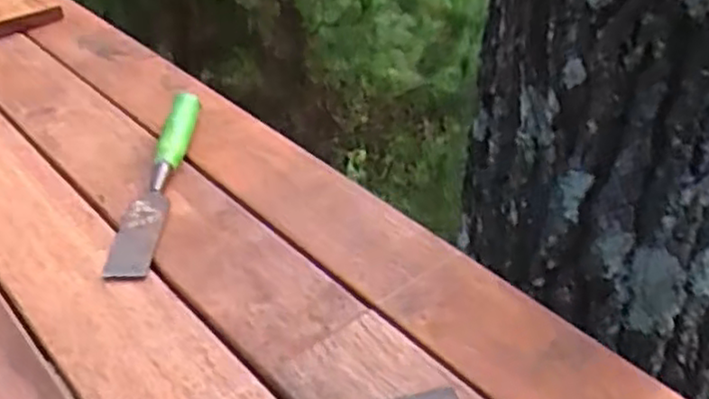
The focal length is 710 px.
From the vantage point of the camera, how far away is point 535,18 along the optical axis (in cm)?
61.1

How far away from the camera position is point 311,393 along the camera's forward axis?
1.420 ft

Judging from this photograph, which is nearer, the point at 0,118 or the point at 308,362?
the point at 308,362

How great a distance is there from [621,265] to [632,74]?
19.4 cm

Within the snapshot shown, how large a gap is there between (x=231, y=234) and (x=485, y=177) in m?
0.308

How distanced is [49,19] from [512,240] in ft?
2.096

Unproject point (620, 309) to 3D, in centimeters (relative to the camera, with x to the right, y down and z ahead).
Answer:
(25.8, 10.6, 68.8)

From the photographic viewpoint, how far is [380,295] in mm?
497

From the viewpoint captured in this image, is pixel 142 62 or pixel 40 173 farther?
pixel 142 62

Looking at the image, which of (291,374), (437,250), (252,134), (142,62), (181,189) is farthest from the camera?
(142,62)

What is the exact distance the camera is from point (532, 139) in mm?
659

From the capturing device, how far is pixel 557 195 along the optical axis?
671 millimetres

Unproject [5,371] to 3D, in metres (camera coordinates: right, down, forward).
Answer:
(-0.220, 0.108, 0.454)

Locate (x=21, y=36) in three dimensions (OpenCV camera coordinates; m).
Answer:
(-0.409, -0.200, 0.880)

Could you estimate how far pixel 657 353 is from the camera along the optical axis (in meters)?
0.695

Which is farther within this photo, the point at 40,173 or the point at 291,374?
the point at 40,173

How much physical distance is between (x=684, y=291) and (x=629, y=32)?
25.5cm

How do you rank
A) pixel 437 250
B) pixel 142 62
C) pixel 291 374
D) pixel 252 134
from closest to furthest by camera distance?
pixel 291 374 → pixel 437 250 → pixel 252 134 → pixel 142 62

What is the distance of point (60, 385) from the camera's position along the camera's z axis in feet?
1.454

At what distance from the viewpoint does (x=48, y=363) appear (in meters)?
0.455

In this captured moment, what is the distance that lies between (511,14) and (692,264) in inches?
11.20

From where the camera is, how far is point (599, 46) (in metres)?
0.579

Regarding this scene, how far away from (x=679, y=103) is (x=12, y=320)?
52.4 cm
